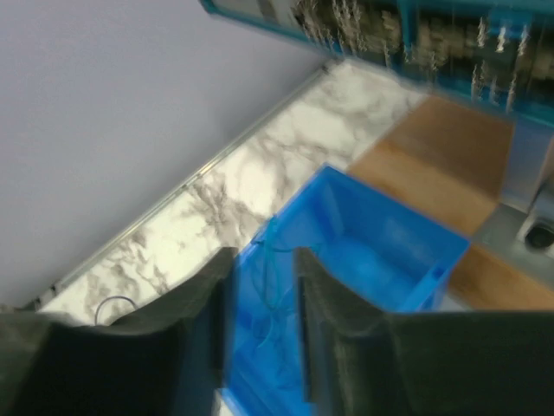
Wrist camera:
(1) If I'm looking through this camera, how far away is the bin at [389, 243]?
Solution: around 34.3 cm
(2) If I'm looking through this camera, how far away is the point at [114, 163]?
Solution: around 51.8 cm
(3) If I'm looking through this camera, how far away is the point at [240, 243]?
Solution: around 46.1 cm
(4) If I'm looking through this camera, how far away is the point at [537, 299]?
Solution: around 30.6 cm
(5) If I'm looking through this camera, how far away is the point at [127, 187]?
Solution: around 55.4 cm
(6) If I'm looking through this camera, how far away is the point at [80, 62]?
Solution: around 42.2 cm
(7) Of the two, the point at [226, 321] and the point at [389, 210], which is closest to the camera?
Solution: the point at [226, 321]
